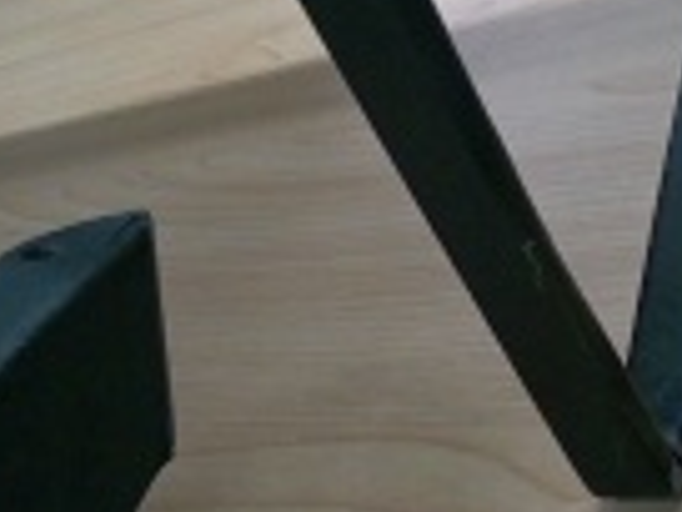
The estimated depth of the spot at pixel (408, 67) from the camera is 108mm.
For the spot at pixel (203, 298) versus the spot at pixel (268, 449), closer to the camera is the spot at pixel (268, 449).
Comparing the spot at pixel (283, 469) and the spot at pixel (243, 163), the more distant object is the spot at pixel (243, 163).
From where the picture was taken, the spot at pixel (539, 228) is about 121mm away.
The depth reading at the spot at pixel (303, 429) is 205mm.
